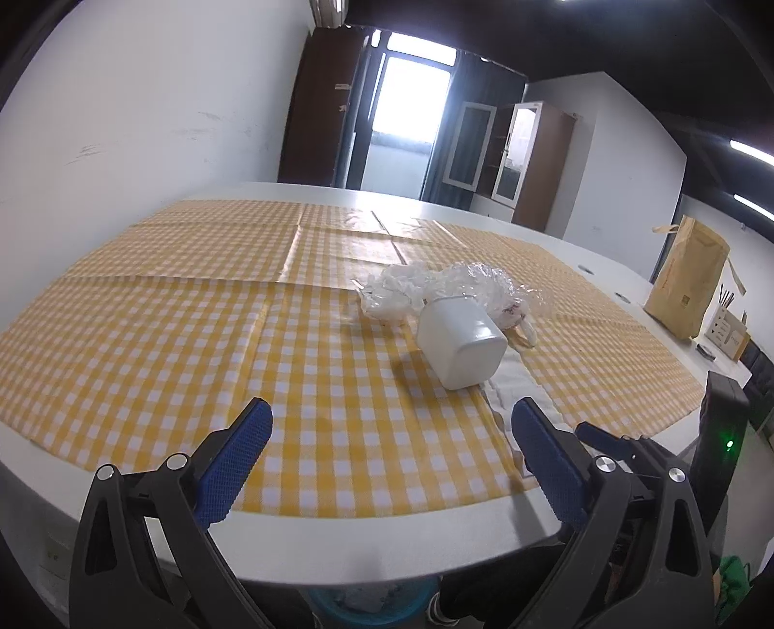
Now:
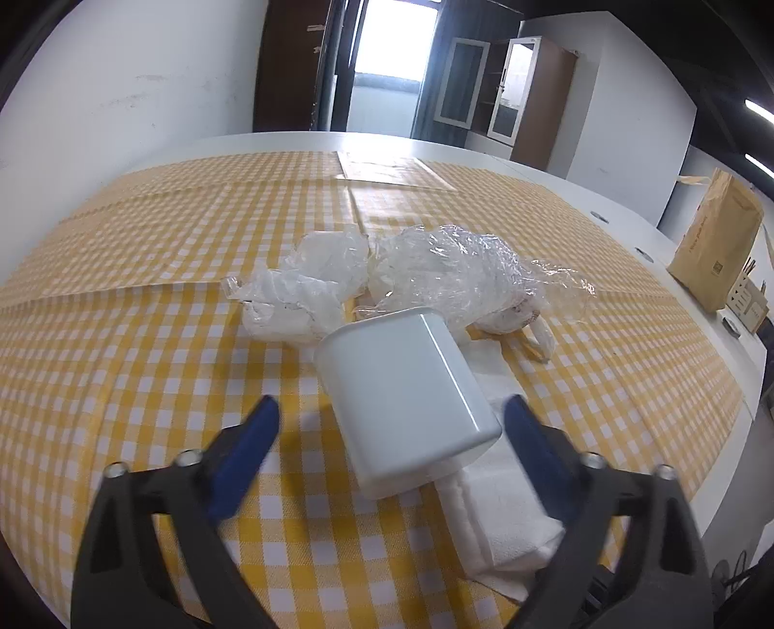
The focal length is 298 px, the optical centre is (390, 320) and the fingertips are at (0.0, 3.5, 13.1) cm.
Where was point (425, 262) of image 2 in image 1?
[465, 280]
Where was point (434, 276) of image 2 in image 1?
[470, 287]
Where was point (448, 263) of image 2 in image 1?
[477, 281]
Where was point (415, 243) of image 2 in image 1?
[459, 269]
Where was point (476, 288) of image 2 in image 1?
[490, 294]
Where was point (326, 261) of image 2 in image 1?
[412, 278]
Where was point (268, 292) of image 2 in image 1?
[391, 285]
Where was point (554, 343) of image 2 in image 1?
[536, 339]
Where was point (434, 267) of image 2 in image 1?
[469, 282]
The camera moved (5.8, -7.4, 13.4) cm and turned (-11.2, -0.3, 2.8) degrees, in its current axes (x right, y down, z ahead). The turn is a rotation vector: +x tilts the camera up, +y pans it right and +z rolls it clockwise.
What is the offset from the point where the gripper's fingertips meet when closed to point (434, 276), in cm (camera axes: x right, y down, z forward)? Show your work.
In image 1: (470, 287)
Lens distortion: too large to triangulate
Depth by eye ≈ 15.4 cm
Right of the camera = (x − centre x) × depth / focal length = (434 − 390) × 15.4 / 298 = 2.3 cm
Down from the camera = (y − centre y) × depth / focal length = (276 − 320) × 15.4 / 298 = -2.3 cm
From the fingertips = (right, down, depth) − fingertips = (2.3, -2.3, 15.4) − (0.0, 3.5, 13.1) = (2.3, -5.8, 2.3) cm
Would closing now pinch that exact spot? no
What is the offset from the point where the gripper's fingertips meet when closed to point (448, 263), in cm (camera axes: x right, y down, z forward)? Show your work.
In image 1: (477, 281)
Lens distortion: too large to triangulate
Depth by eye ≈ 15.3 cm
Right of the camera = (x − centre x) × depth / focal length = (448 − 390) × 15.3 / 298 = 3.0 cm
Down from the camera = (y − centre y) × depth / focal length = (263 − 320) × 15.3 / 298 = -2.9 cm
From the fingertips = (right, down, depth) − fingertips = (3.0, -2.9, 15.3) − (0.0, 3.5, 13.1) = (3.0, -6.4, 2.2) cm
Would closing now pinch that exact spot? no
